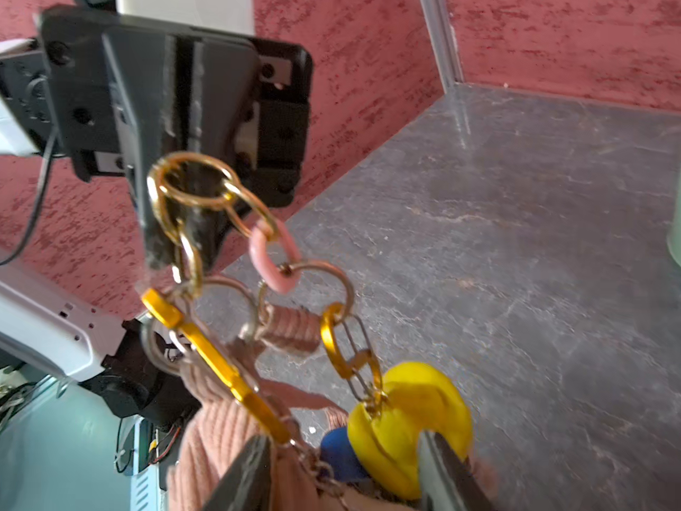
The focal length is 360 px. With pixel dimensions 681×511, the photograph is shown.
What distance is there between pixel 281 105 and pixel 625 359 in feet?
1.157

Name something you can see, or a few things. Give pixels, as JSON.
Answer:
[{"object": "yellow charm", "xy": [408, 419]}]

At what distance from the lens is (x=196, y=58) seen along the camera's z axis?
120 millimetres

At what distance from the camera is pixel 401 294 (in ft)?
1.557

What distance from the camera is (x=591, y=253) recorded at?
0.392m

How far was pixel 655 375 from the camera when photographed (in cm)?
29.9

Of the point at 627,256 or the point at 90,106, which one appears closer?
the point at 90,106

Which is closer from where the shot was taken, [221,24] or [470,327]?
[221,24]

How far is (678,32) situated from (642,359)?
0.396 meters

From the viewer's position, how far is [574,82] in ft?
1.939

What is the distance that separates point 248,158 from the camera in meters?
0.151

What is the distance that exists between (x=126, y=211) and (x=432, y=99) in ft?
2.282

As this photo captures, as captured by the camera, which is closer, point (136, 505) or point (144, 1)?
point (144, 1)

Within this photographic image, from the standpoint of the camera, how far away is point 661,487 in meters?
0.257

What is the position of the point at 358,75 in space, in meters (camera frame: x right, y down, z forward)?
(0.038, -0.349, 0.740)

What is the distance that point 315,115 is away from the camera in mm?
735

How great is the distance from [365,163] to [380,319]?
14.66 inches

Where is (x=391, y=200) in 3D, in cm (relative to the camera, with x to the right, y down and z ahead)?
(8.8, -8.9, 61.8)
